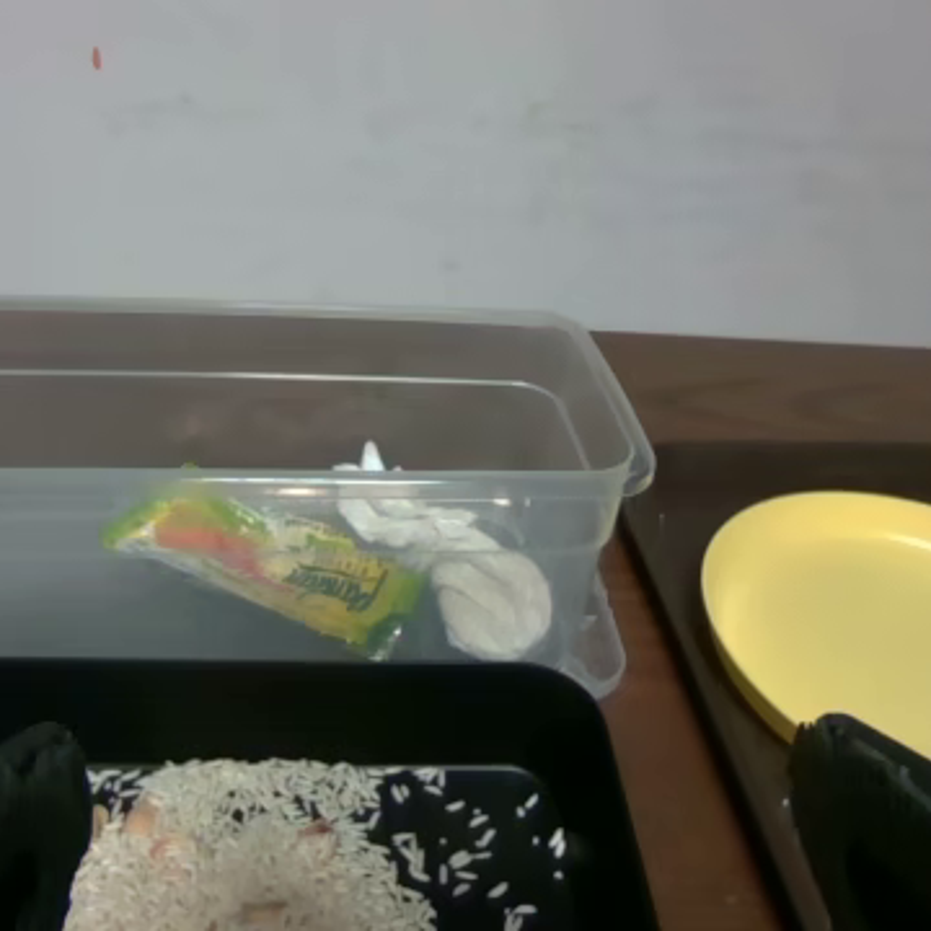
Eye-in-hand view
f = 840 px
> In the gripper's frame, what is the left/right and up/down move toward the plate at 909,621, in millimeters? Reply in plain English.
To line the gripper up with the plate at 909,621 in its own frame, it should move 202 millimeters to the right and 144 millimeters down.
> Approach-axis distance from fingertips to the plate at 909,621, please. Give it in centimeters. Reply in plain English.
To be level with the plate at 909,621, the gripper must still advance 22.1 centimeters.
